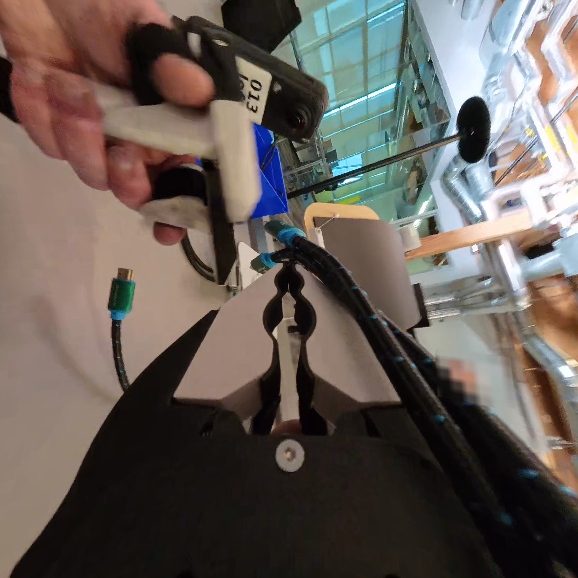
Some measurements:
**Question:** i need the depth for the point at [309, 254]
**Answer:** 0.123 m

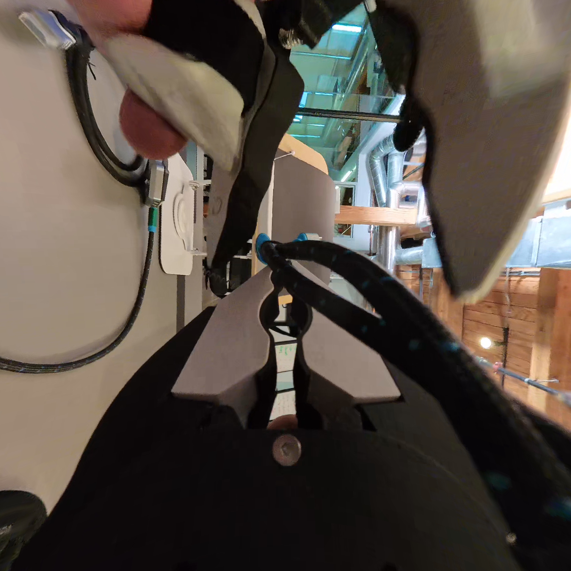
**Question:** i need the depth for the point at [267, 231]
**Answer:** 0.428 m

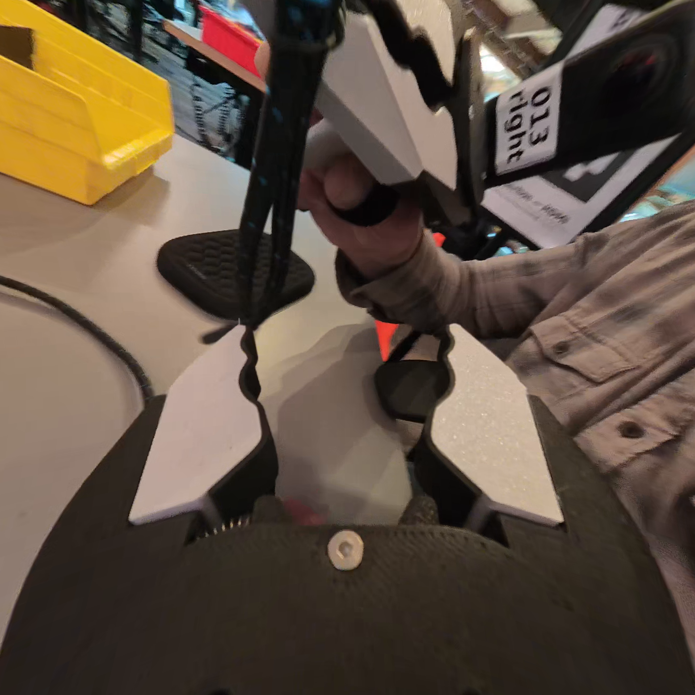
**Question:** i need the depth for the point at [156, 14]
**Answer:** 4.103 m

